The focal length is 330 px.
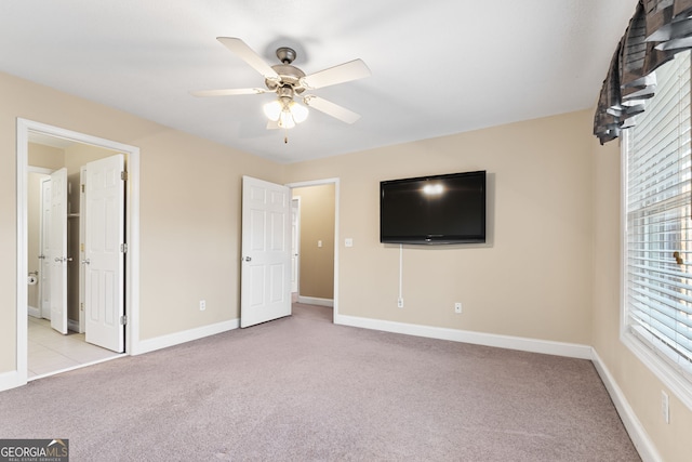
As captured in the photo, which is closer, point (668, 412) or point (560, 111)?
point (668, 412)

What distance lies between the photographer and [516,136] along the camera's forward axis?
3475 mm

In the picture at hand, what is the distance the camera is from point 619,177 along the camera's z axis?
233 centimetres

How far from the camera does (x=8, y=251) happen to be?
2.48 meters

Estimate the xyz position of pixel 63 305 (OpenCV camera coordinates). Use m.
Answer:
(-3.38, 0.89, 3.91)

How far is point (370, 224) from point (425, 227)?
807 mm

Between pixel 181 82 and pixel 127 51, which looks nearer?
pixel 127 51

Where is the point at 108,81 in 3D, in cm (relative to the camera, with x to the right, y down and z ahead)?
(-189, -119, 260)

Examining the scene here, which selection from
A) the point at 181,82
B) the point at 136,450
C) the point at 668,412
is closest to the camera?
the point at 668,412

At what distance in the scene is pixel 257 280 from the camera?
4461 mm

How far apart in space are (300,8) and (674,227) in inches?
87.6

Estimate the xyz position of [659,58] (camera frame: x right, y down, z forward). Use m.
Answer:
(1.21, -0.66, 1.27)

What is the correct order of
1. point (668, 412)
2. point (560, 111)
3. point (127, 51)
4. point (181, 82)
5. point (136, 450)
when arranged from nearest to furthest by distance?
point (668, 412) < point (136, 450) < point (127, 51) < point (181, 82) < point (560, 111)

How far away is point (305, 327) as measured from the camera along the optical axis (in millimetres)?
4371

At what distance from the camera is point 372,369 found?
290 centimetres

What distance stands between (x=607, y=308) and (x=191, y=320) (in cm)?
404

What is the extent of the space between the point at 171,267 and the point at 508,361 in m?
3.57

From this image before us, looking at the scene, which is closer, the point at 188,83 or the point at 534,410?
the point at 534,410

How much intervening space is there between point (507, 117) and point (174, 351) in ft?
13.6

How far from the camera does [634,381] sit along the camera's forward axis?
193cm

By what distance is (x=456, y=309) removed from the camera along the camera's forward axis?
147 inches

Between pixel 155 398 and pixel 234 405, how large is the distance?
0.59 metres

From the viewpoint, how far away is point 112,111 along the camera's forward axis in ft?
10.2
